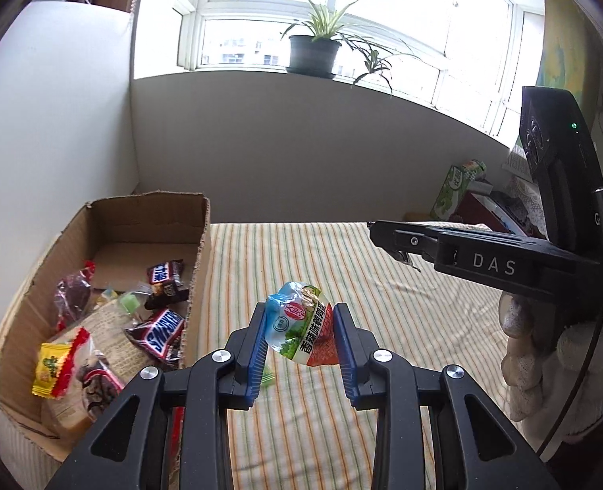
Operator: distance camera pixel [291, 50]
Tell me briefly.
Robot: The estimated depth of pixel [291, 50] from the camera is 50.9 centimeters.
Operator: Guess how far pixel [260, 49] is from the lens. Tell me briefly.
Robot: Relative to the camera, pixel [260, 49] sits at a depth of 99.2 centimeters.
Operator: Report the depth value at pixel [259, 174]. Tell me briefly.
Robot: Seen from the camera, pixel [259, 174] lies at a depth of 68.4 centimeters.
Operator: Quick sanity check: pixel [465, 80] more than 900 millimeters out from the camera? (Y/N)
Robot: Y.
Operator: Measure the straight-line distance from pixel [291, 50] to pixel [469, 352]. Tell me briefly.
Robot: distance from pixel [291, 50] to pixel [469, 352] is roughly 74.2 centimeters
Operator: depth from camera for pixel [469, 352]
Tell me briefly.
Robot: In this image, the depth of pixel [469, 352] is roughly 19.9 centimeters.
